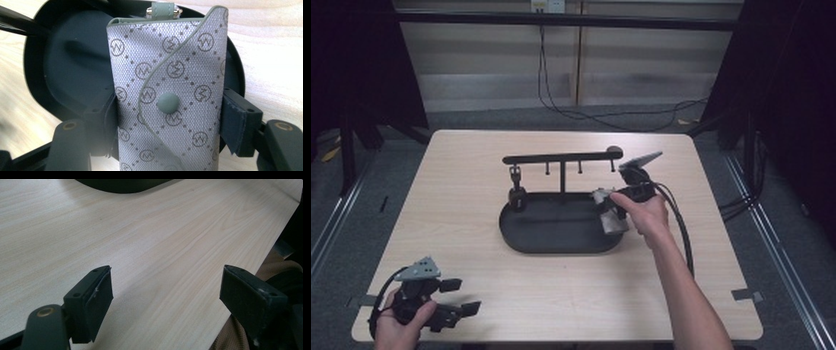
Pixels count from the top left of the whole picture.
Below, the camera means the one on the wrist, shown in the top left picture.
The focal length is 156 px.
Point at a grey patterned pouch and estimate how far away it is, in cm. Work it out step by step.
Pixel: (168, 96)
Opposite edges: (114, 86), (222, 86)
Size in pixels = 222 - 114 = 108 px
Actual size ~ 5.4 cm
Distance = focal length * actual size / size in pixels = 156 * 5.4 / 108 = 7.8 cm
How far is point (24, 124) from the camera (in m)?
0.277
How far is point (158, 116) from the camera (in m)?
0.077
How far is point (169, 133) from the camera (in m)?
0.079
